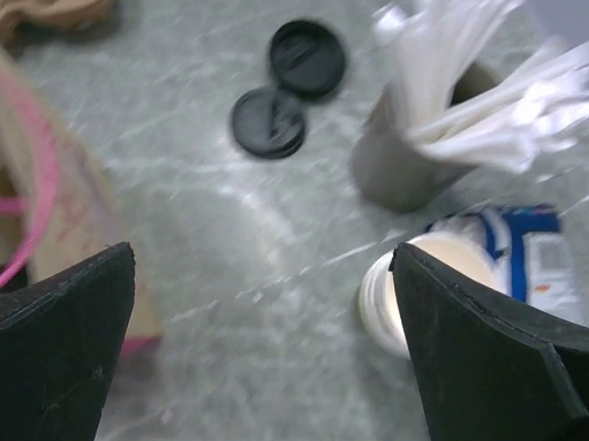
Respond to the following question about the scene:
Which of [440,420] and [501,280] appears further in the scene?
[501,280]

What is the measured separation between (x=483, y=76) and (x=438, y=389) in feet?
1.120

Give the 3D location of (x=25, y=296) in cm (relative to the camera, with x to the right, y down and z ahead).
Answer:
(-5.9, 1.7, 9.7)

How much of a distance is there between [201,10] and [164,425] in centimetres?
47.3

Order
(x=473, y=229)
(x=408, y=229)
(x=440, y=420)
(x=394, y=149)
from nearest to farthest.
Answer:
1. (x=440, y=420)
2. (x=394, y=149)
3. (x=473, y=229)
4. (x=408, y=229)

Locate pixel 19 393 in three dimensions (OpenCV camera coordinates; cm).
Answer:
(-5.1, 3.2, 8.3)

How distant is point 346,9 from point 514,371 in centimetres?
57.2

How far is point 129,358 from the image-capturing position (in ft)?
1.484

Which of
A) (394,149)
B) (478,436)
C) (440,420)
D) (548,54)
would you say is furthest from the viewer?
(394,149)

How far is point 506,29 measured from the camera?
57.7 centimetres

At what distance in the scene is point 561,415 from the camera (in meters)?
0.063

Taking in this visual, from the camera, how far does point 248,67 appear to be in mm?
536

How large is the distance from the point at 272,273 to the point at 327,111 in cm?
20.1

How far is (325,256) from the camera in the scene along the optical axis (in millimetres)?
492

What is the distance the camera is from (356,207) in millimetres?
506

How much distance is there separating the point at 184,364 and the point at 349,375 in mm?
166

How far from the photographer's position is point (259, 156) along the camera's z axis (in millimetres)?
509

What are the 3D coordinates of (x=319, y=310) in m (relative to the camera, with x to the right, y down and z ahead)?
(0.026, 0.093, 0.478)

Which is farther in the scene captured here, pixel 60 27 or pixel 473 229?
pixel 60 27

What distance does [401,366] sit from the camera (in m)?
0.472

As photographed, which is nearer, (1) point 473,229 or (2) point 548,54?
(2) point 548,54

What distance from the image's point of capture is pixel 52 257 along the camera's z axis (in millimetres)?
223

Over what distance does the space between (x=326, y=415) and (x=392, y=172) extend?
24.6 centimetres
